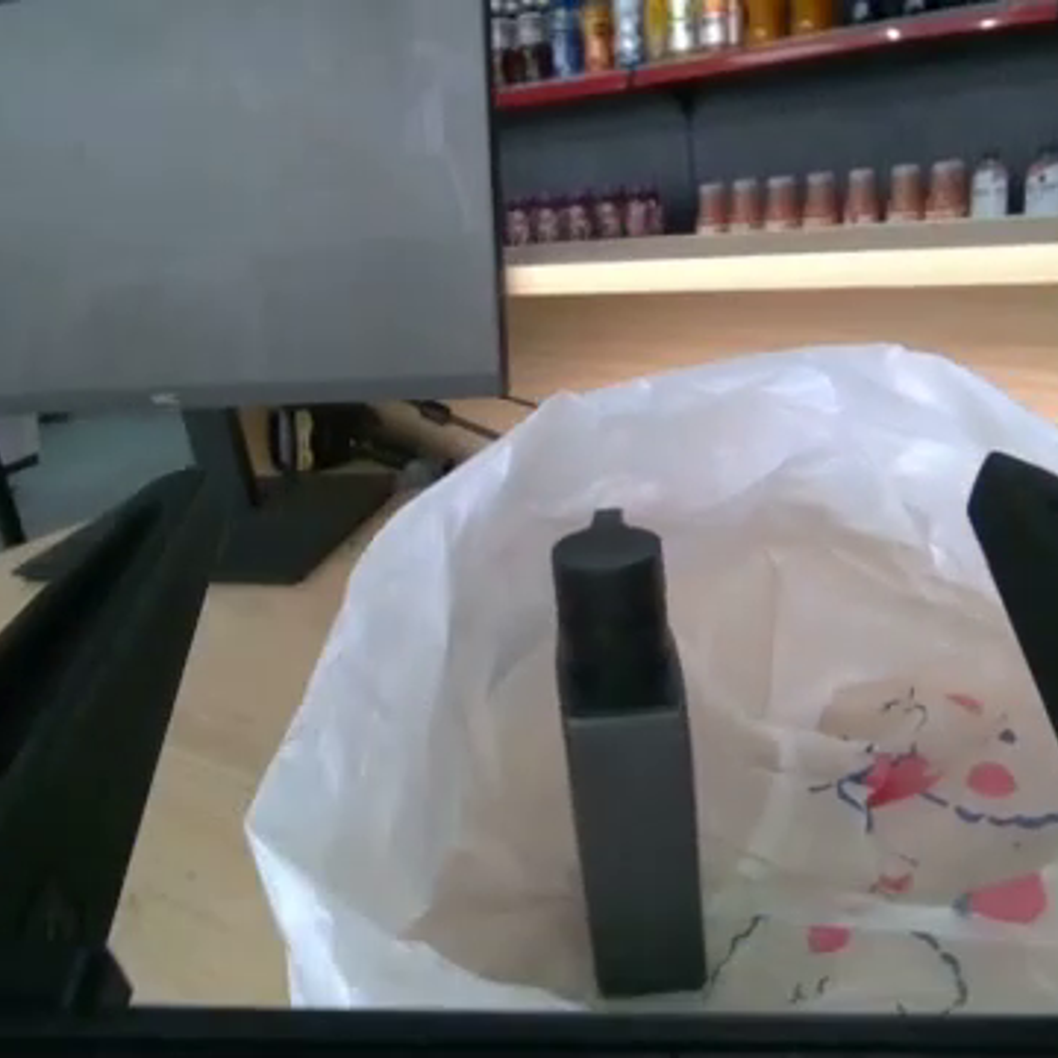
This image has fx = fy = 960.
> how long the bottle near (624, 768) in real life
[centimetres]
14.6 centimetres
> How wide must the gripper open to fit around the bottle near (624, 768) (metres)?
0.033 metres
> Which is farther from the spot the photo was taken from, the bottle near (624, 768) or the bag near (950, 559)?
The bag
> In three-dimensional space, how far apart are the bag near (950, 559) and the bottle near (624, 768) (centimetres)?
15.8 centimetres
